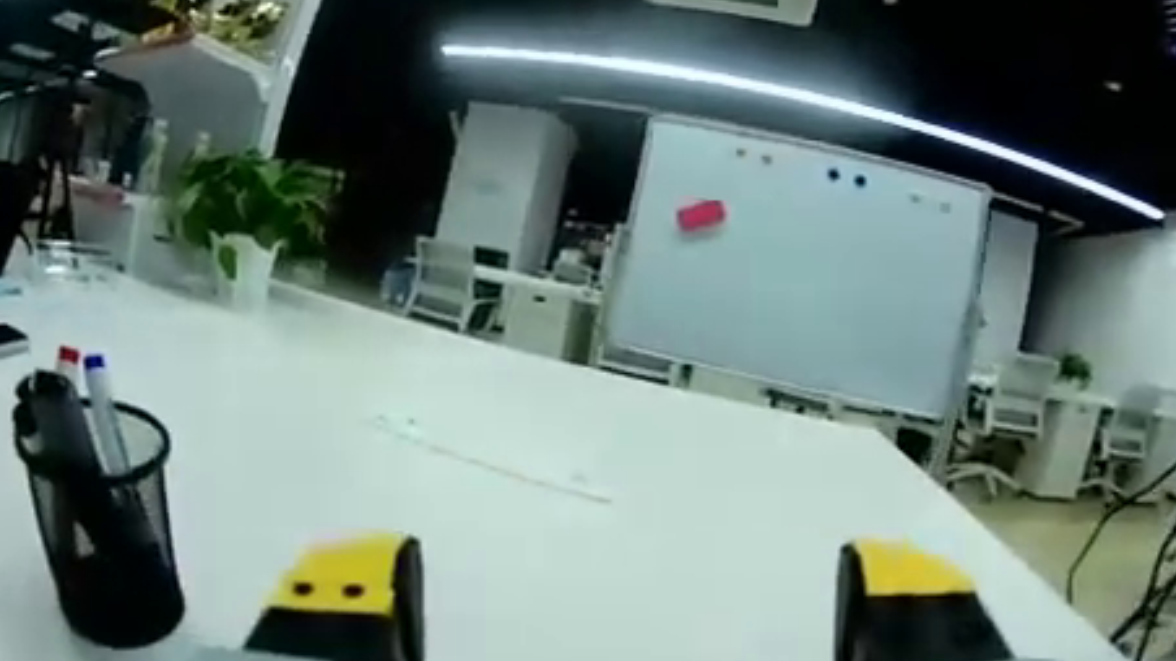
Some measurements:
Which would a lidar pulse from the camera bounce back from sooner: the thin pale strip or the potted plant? The thin pale strip
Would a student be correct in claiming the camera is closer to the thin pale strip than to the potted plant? Yes
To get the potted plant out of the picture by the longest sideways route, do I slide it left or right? Right
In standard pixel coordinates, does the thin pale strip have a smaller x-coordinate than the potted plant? No
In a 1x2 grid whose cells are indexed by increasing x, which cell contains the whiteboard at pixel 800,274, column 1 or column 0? Column 1
